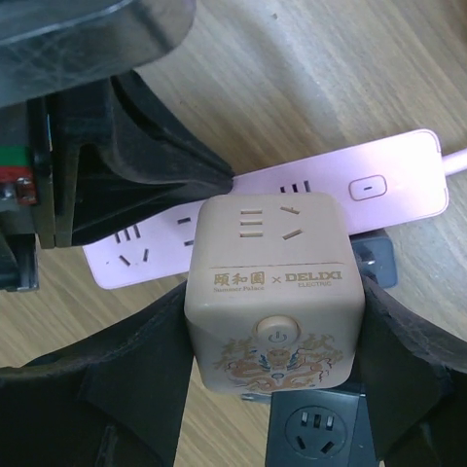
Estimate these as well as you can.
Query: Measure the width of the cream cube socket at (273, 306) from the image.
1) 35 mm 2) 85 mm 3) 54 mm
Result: 3
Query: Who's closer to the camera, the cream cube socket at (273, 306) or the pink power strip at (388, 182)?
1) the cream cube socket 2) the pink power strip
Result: 1
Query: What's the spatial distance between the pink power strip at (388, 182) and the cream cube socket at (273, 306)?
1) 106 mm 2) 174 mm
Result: 1
